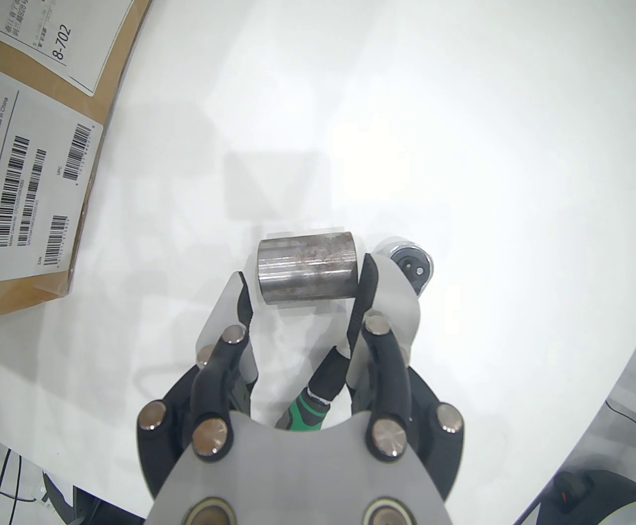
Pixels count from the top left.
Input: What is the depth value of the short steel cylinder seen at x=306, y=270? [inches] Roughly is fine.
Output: Roughly 5 inches.
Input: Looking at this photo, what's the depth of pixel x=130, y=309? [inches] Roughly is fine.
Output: That's 6 inches.
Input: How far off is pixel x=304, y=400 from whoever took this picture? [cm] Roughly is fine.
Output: Maybe 16 centimetres.
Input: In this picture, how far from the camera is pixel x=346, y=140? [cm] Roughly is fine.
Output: 14 centimetres, roughly.
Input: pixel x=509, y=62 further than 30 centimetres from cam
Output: No
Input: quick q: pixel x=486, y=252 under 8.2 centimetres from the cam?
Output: No
